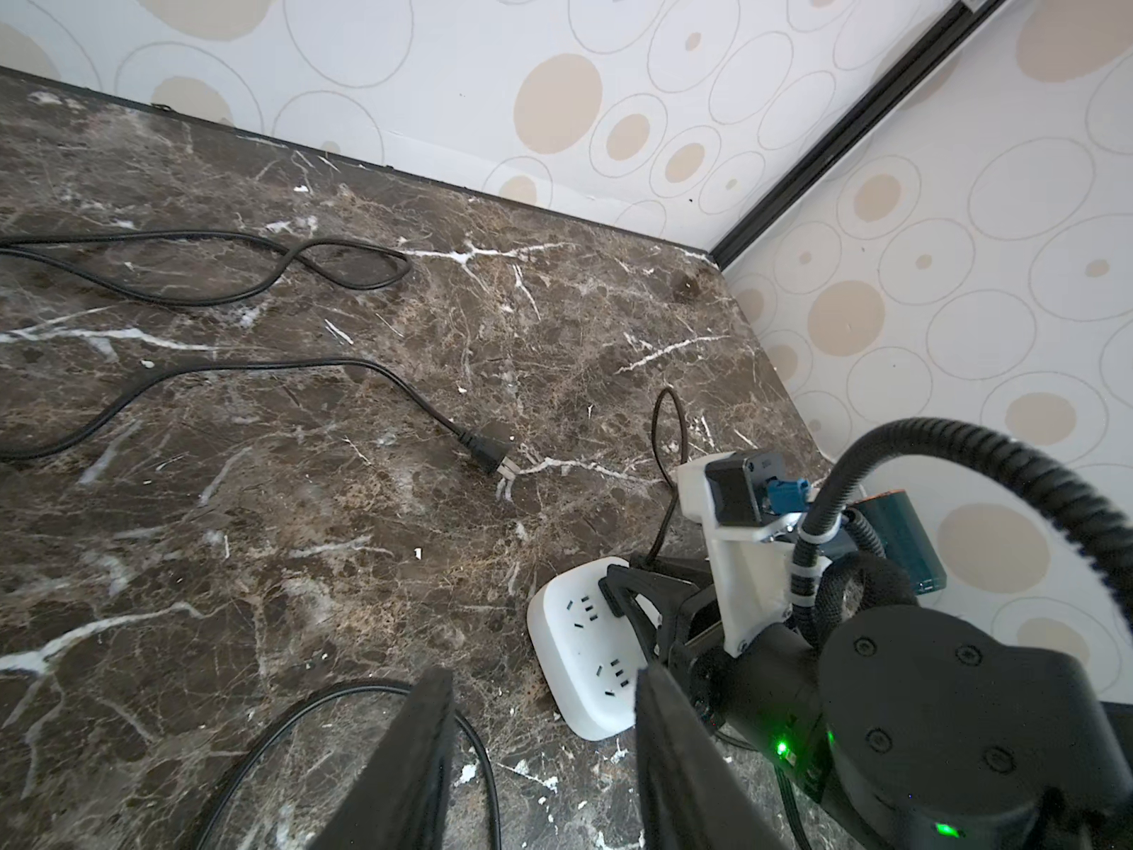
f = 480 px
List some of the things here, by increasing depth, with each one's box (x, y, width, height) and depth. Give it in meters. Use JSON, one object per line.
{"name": "black power cord", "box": [188, 680, 314, 170], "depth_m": 0.214}
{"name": "white power strip", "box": [528, 557, 119, 183], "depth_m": 0.312}

